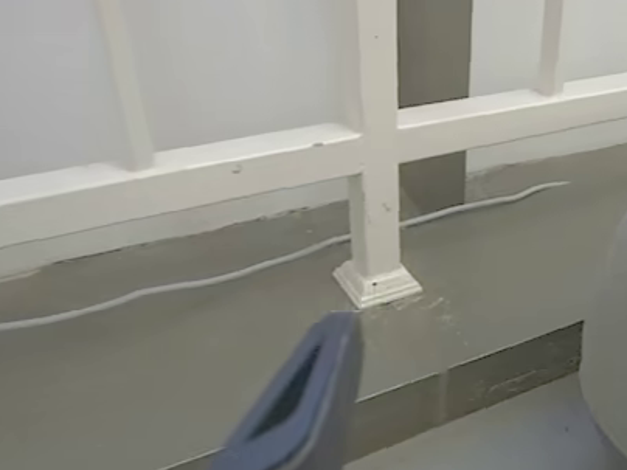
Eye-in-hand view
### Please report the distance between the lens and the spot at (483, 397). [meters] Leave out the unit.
0.743

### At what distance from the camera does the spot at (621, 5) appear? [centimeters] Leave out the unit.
105.8

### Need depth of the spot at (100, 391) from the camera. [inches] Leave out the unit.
28.3

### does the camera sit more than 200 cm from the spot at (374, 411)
No.

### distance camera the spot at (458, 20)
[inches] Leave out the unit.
36.2

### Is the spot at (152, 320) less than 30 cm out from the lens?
No.

